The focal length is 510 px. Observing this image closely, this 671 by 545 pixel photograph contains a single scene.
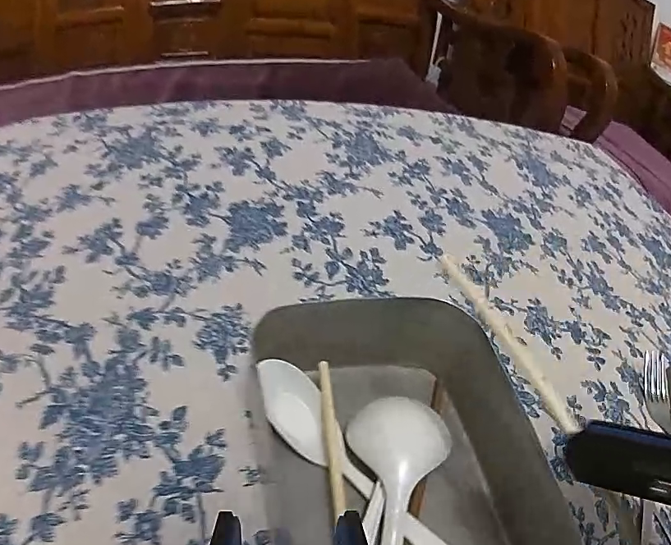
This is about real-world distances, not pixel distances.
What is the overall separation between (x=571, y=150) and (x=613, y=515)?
0.59 m

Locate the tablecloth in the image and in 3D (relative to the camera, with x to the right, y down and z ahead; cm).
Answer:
[4,353], at (-20.1, 3.9, 25.8)

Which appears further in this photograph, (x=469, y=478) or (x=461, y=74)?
(x=461, y=74)

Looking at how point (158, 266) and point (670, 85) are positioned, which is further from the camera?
point (670, 85)

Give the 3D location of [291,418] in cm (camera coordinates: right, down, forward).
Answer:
(-2.1, 7.0, 23.5)

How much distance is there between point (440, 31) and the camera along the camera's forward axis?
113.8 centimetres

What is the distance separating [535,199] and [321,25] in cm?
85.6

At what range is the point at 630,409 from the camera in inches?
12.35

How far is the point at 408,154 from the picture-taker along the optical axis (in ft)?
1.78

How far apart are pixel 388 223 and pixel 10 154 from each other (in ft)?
1.30

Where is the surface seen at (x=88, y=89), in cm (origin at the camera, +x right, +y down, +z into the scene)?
(-48.2, -40.6, 90.6)

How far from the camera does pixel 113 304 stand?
0.997 feet

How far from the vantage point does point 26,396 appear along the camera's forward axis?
23.9 cm

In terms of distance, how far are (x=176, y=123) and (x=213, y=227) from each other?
0.703ft

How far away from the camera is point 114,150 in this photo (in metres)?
0.47

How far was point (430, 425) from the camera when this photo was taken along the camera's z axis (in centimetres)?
24.1

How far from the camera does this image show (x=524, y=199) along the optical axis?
51.9 centimetres
